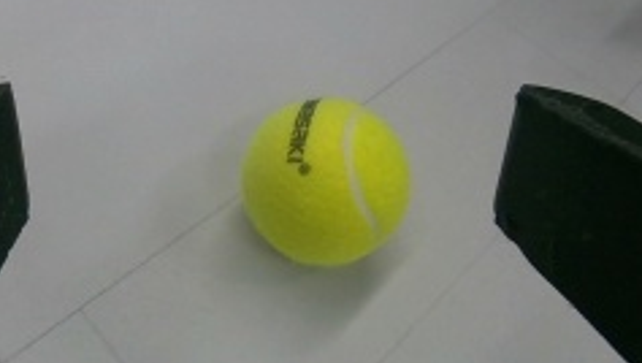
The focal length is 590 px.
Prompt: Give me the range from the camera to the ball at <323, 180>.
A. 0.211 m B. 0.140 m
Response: A

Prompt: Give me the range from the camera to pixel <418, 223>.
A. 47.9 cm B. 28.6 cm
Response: B

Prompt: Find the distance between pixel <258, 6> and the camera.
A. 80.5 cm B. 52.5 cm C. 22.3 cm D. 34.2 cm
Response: D

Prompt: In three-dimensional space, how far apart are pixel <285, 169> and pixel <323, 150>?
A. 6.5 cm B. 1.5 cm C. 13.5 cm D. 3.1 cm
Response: B

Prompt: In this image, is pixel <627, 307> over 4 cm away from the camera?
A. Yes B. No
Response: A

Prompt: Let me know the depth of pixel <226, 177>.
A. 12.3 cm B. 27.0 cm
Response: B

